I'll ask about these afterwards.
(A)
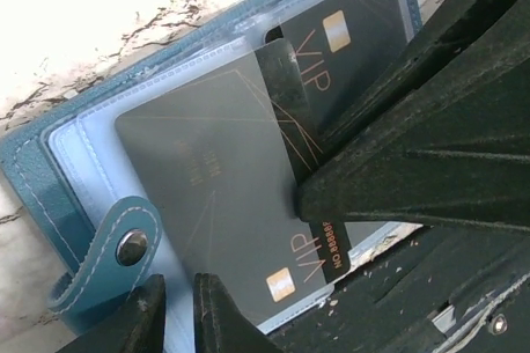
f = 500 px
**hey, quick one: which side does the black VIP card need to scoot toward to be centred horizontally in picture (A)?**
left

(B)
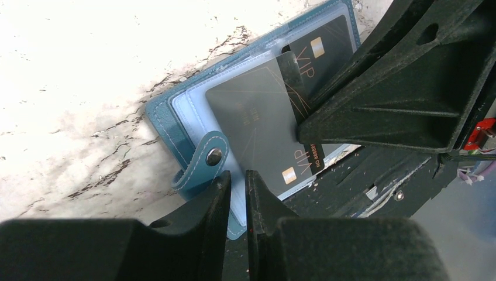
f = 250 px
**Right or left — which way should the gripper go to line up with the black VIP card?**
right

